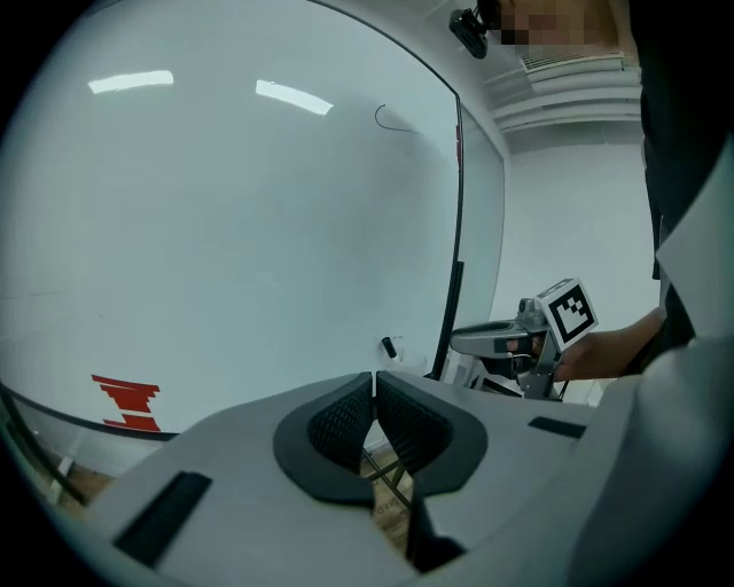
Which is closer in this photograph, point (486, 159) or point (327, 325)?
point (327, 325)

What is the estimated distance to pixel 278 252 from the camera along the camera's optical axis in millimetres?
200

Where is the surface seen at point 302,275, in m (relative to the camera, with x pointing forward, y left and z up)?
(0.223, 0.090, 0.020)

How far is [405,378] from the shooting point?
0.094 meters

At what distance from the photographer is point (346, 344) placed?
0.281 metres

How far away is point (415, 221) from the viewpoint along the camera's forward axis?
0.321 m

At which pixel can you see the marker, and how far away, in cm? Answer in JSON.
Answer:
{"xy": [391, 347], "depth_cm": 31.7}

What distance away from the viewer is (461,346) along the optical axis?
219 millimetres

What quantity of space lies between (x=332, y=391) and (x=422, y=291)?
0.322 m

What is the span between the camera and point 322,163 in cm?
20.5

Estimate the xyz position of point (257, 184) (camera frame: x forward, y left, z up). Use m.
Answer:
(0.168, 0.135, 0.130)

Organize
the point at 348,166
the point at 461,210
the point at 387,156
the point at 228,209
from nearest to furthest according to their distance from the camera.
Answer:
the point at 228,209 < the point at 348,166 < the point at 387,156 < the point at 461,210

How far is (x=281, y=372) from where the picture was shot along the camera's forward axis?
0.225 m

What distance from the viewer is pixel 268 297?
203 mm

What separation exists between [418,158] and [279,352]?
1.416 ft

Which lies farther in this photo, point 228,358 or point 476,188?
point 476,188

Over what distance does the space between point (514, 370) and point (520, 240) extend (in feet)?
5.744

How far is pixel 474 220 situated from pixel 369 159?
1.090 metres
